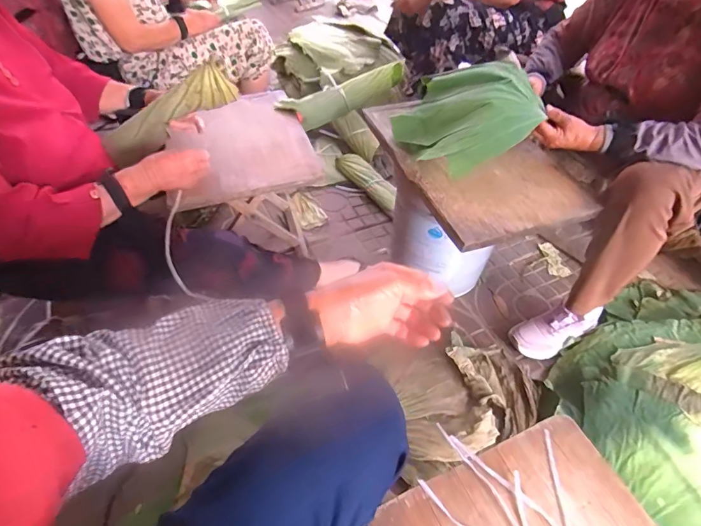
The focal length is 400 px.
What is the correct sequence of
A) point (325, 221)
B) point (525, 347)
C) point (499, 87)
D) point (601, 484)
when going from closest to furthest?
point (601, 484) → point (499, 87) → point (525, 347) → point (325, 221)

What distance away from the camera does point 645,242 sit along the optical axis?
751mm

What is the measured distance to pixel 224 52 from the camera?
128.5cm

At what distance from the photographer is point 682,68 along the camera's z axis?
0.737 metres

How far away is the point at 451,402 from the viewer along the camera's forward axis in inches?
33.38

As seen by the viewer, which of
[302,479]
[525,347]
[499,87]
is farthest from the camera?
[525,347]

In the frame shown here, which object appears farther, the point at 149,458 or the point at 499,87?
the point at 499,87

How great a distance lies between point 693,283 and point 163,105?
4.625ft

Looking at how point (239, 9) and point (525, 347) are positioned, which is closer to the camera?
point (525, 347)

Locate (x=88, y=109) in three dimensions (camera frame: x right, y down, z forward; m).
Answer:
(-0.604, -0.354, 0.932)

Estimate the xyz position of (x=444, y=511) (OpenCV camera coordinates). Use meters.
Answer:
(0.116, 0.306, 0.497)

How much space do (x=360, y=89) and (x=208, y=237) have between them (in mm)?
556

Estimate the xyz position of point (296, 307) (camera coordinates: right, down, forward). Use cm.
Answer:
(-5.1, 4.2, 38.1)

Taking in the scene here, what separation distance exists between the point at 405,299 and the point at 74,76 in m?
0.928

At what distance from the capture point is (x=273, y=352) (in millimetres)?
350

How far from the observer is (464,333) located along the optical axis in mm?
1003

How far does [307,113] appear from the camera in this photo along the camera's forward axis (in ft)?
3.505

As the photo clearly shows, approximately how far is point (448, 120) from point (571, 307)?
48.0 cm

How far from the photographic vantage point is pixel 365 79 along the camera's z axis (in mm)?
1014

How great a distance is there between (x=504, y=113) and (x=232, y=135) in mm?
607

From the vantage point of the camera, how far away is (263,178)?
2.860 feet

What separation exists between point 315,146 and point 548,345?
101.6cm

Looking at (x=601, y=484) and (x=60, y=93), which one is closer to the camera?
(x=601, y=484)
